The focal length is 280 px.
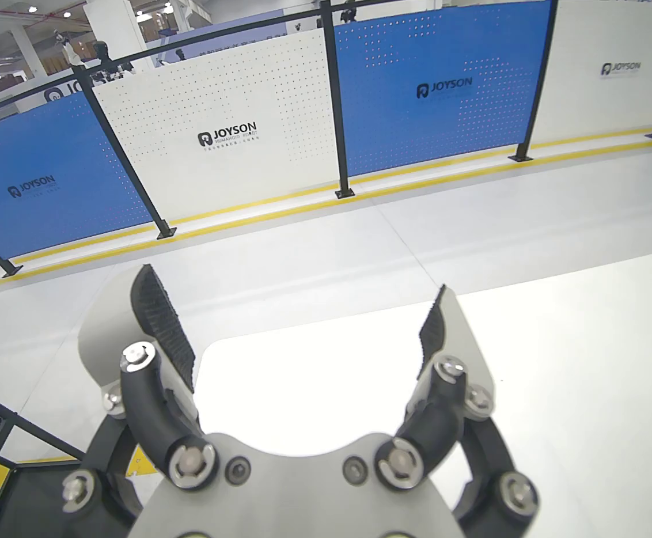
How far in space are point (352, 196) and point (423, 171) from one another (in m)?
0.598

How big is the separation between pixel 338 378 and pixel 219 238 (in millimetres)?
1736

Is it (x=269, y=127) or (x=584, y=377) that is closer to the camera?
(x=584, y=377)

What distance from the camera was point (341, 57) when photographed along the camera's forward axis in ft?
5.353

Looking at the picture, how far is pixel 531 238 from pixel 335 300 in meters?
1.094

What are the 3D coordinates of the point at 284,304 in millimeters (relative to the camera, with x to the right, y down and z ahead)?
(-212, 180, 1387)

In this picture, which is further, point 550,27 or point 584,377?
point 550,27

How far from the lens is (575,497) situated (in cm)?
25.5

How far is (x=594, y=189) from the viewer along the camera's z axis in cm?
175.8

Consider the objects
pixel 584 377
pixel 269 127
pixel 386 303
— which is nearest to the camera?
pixel 584 377

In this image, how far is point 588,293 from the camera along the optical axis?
17.52 inches

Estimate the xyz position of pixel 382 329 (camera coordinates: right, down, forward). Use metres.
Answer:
(0.090, 0.097, 0.444)

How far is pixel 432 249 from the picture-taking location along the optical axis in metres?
1.533

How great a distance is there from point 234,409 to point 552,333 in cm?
46.5

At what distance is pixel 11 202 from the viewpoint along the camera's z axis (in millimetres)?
1637

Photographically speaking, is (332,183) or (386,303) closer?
(386,303)

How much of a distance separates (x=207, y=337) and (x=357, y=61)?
1.796 m

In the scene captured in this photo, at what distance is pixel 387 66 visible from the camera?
1704 millimetres

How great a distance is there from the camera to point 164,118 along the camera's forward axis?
5.327 feet

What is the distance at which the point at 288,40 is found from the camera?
1.530m

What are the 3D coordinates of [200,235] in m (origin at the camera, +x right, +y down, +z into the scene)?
(-0.917, -0.242, 1.949)

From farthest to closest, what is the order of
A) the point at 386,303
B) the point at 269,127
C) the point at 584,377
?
the point at 269,127, the point at 386,303, the point at 584,377

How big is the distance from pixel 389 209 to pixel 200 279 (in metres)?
1.288
